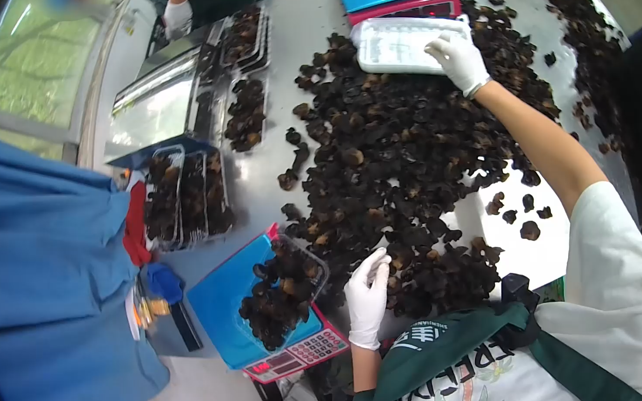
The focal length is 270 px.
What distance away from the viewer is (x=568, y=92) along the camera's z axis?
426mm

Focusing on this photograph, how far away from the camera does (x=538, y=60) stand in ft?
1.478

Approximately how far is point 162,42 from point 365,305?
5.704 ft

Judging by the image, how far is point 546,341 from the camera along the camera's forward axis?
16.1cm

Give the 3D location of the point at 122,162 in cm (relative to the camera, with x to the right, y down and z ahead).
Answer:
(-82.7, -15.9, 86.7)

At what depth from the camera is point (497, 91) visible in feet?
1.025

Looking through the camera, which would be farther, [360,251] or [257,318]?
[360,251]

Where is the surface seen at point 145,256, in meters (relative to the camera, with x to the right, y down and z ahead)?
(-0.607, 0.182, 0.755)

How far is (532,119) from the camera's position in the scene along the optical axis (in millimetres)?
259

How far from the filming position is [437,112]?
488 mm

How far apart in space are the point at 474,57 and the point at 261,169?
528 millimetres

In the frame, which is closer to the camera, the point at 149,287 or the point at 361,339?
the point at 361,339

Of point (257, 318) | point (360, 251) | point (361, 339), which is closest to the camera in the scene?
point (361, 339)

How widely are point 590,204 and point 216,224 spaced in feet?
2.424

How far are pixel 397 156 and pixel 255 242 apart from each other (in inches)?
12.97

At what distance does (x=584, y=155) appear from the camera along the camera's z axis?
19.9 cm

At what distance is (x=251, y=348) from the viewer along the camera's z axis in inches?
20.48

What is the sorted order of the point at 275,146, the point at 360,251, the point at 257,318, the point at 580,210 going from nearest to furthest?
the point at 580,210, the point at 257,318, the point at 360,251, the point at 275,146

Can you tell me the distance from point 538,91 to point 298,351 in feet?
2.679

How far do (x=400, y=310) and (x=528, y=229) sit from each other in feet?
1.106

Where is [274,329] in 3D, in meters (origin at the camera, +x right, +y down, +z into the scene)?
(-0.098, 0.249, 0.475)

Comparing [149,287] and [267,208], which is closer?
[267,208]

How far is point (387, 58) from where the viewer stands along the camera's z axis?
1.610ft
